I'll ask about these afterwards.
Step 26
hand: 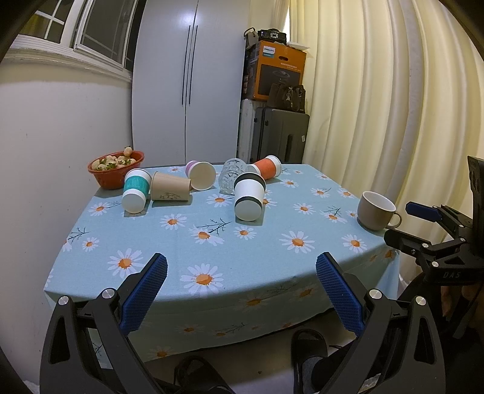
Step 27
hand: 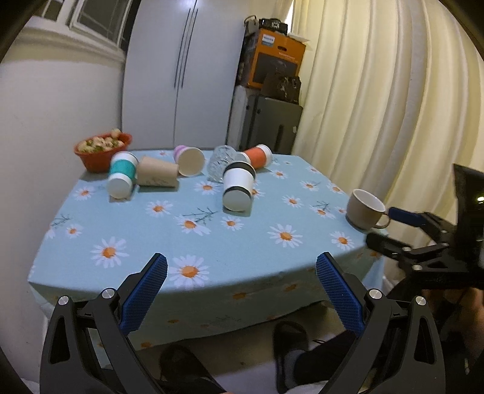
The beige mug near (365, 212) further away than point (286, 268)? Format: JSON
{"result": true}
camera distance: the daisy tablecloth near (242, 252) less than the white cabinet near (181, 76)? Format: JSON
{"result": true}
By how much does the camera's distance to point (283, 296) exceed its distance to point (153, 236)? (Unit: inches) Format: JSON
{"result_in": 2}
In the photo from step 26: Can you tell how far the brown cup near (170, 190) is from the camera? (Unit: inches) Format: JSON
{"result_in": 15}
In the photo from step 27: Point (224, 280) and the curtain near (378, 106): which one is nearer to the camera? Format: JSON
{"result": "point (224, 280)"}
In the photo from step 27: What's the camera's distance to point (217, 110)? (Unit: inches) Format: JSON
{"result_in": 61}
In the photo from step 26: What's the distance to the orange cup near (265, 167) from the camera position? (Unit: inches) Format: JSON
{"result_in": 21}
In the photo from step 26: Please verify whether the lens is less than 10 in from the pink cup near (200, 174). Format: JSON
{"result": false}
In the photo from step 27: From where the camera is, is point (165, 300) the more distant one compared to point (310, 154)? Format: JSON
{"result": false}
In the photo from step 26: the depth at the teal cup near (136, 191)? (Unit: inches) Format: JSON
{"result_in": 14}
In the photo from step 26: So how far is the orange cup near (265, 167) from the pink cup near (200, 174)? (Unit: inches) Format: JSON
{"result_in": 7}
